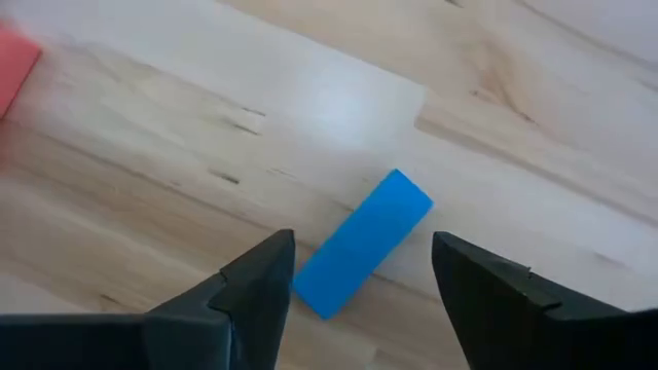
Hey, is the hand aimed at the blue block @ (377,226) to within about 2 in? Yes.
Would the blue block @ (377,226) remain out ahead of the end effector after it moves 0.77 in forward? Yes.
